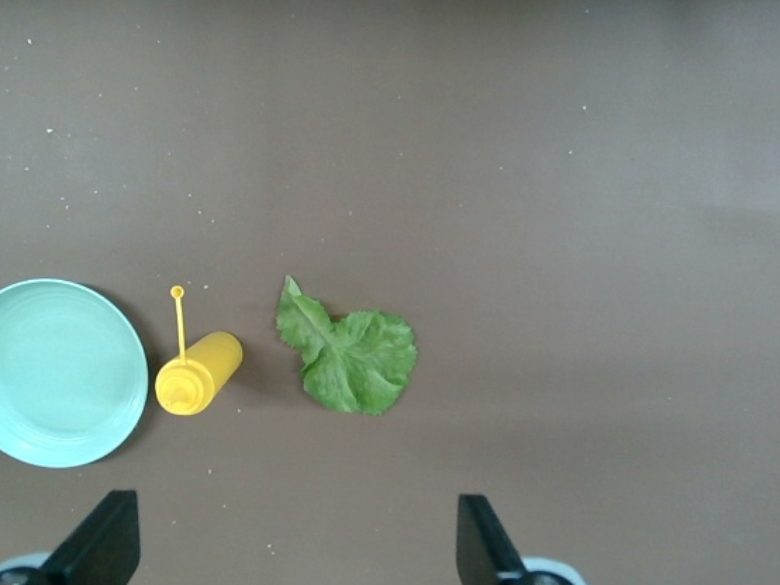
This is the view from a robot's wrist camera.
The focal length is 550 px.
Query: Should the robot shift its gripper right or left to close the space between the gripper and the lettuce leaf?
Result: right
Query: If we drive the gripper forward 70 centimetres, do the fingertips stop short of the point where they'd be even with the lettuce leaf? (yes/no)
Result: no
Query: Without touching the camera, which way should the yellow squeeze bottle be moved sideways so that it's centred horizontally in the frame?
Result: right
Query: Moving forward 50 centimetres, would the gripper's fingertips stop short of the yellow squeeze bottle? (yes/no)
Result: no
